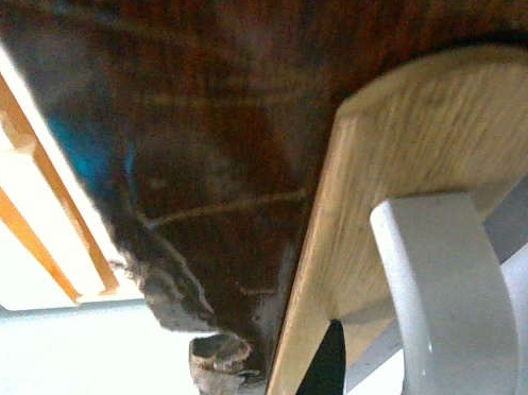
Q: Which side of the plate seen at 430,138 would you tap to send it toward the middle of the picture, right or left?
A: Right
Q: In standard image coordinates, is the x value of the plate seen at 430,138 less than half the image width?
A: No
